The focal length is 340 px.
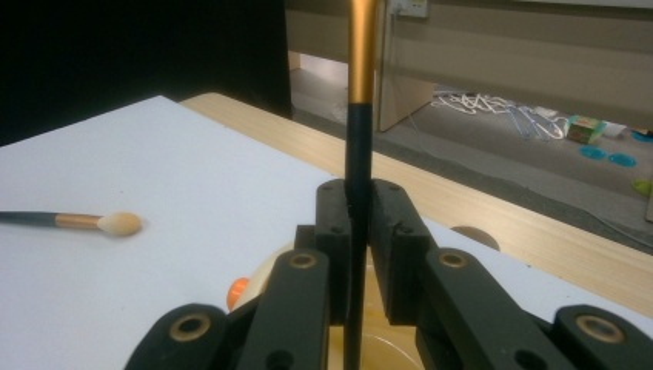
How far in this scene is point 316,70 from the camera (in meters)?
2.65

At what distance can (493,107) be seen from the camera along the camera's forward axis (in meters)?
2.07

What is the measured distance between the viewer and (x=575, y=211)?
4.297 feet

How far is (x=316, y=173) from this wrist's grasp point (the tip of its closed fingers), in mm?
264

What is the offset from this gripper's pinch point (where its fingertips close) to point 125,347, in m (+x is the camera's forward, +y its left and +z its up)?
(0.107, 0.142, -0.101)

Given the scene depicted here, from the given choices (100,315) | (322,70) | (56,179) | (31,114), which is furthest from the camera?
(322,70)

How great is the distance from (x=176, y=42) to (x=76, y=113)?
36.6cm

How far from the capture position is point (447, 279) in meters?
0.06

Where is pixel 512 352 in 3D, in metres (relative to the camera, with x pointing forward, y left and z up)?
(0.046, -0.026, -0.023)

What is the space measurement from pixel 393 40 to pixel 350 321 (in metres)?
1.66

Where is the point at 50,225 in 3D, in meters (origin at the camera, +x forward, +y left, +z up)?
(0.317, 0.263, -0.039)

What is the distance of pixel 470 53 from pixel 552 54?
0.956ft

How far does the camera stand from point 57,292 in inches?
10.11

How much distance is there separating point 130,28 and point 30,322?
0.93 m

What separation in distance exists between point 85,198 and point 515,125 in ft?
6.67

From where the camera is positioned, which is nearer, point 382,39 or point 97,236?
point 97,236

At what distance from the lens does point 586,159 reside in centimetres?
158.2

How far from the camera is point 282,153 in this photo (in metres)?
0.41

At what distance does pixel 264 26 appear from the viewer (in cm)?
124.4

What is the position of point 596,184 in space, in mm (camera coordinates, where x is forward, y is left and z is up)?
(1437, -1169, 4)

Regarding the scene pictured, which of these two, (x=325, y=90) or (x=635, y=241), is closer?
(x=635, y=241)

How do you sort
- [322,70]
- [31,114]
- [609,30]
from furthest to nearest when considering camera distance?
1. [322,70]
2. [609,30]
3. [31,114]

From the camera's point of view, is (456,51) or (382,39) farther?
(382,39)

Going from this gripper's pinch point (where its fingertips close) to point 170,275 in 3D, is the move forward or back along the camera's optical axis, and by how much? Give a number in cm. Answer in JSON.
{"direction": "forward", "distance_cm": 15.4}

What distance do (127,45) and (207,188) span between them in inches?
31.85

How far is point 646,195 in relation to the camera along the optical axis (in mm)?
1366

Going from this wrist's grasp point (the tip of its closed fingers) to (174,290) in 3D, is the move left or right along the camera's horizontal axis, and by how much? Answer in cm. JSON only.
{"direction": "left", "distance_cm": 12.5}
